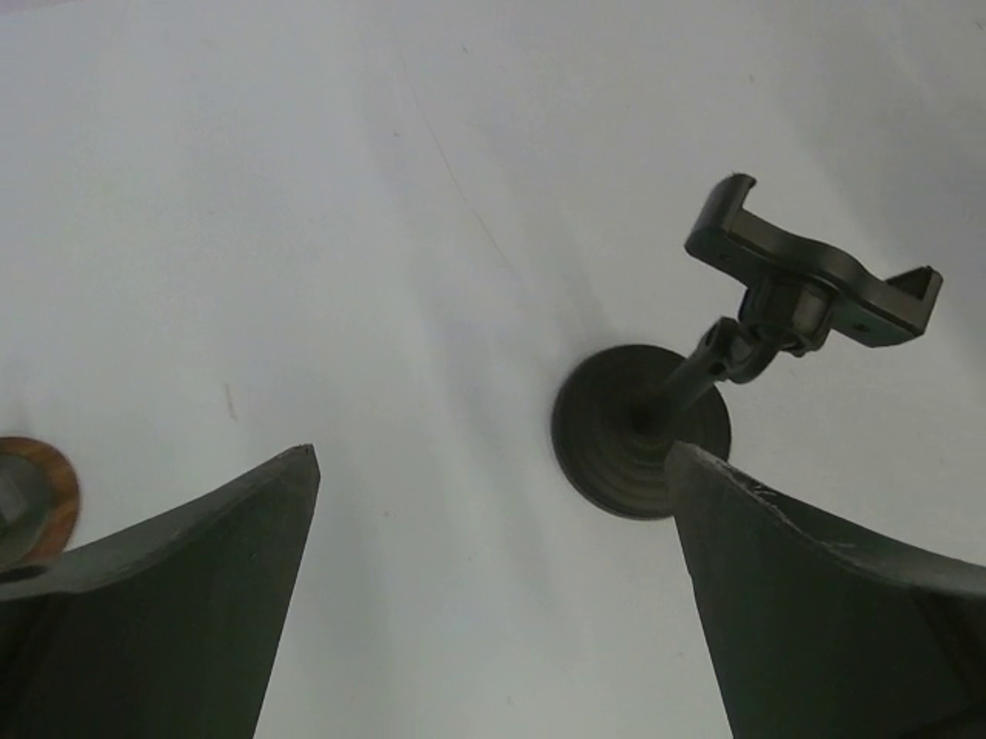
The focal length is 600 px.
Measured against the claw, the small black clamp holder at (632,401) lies right.
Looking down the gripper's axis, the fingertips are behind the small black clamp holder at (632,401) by 143 millimetres.
